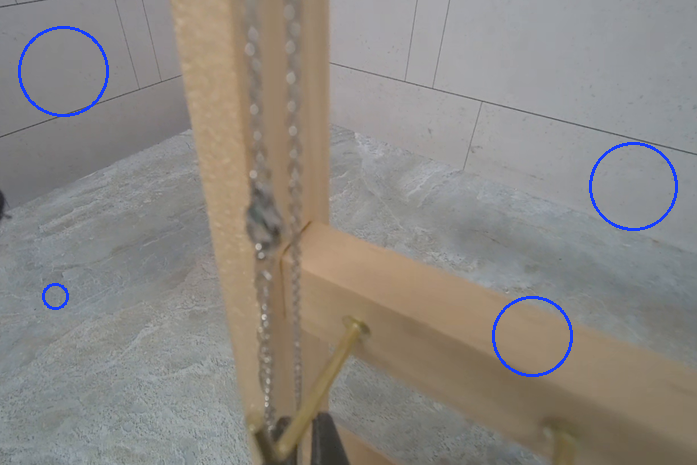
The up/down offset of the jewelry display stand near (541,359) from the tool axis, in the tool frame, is 37 mm up.
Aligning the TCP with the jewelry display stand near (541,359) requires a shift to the right.
